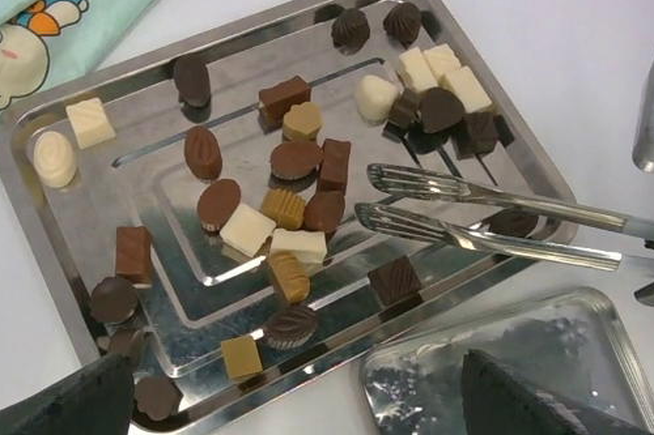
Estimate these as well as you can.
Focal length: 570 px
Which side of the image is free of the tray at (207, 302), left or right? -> right
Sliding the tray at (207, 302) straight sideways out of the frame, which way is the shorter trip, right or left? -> left
